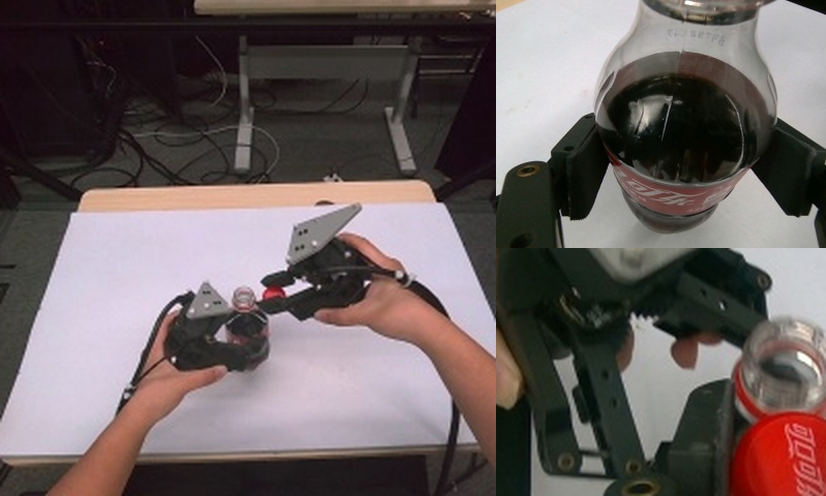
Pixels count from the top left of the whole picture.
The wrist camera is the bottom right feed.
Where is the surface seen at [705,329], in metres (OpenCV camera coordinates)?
(0.020, -0.018, 0.198)

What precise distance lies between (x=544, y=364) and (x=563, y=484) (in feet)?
0.592

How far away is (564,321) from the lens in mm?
160

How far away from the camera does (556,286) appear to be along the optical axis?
0.155 meters

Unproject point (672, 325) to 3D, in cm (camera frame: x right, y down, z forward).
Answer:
(0.6, -2.1, 21.1)

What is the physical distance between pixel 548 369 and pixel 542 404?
11 millimetres

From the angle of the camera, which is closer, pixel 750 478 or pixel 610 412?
pixel 750 478

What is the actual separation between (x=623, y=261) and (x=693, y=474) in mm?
59

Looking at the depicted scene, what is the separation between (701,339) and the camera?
0.213 meters

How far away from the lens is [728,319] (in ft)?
0.608

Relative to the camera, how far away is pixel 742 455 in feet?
0.283

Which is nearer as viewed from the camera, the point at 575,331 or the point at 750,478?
the point at 750,478

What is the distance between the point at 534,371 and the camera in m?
0.152

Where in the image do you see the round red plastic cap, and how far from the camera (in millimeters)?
(795, 484), 80 millimeters

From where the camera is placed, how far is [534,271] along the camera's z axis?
15.4 cm

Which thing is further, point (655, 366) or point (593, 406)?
point (655, 366)

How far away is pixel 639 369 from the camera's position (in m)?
0.361

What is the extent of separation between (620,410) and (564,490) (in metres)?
0.172
